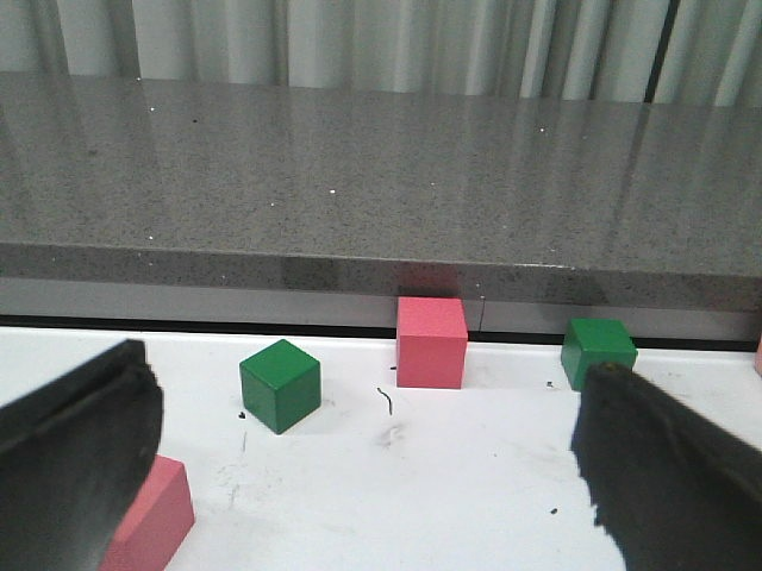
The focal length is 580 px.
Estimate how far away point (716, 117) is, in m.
1.028
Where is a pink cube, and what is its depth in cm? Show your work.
Position in the image: (432, 332)
Edge pixels: (432, 297), (432, 387)
Size in the image = 387 − 297 = 90 px
True size ≈ 8.2 cm
Distance from the camera = focal length × true size ÷ size in the image = 580 × 8.2 ÷ 90 = 52.8 cm
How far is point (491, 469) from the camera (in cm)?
46.0
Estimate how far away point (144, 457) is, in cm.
9.3
